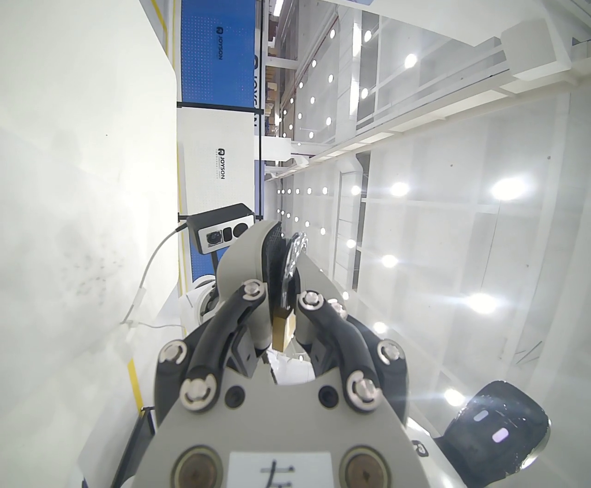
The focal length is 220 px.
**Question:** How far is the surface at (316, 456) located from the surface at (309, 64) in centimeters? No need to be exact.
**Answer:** Roughly 721 cm in a straight line.

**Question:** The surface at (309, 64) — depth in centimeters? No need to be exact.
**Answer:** 550 cm or so.

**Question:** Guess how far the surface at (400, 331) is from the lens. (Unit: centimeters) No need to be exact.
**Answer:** It's 477 cm away.

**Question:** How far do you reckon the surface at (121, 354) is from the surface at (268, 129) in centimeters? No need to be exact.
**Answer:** I'd say 659 cm.

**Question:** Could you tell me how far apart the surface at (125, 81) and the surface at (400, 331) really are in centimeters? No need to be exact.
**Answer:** It's about 566 cm.

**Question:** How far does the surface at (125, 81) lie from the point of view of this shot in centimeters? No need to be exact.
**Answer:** 31 cm, roughly.

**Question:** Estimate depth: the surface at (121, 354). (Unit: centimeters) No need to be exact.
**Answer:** I'd estimate 33 cm.

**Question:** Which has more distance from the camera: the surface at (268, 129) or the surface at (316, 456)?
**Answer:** I'd go with the surface at (268, 129).

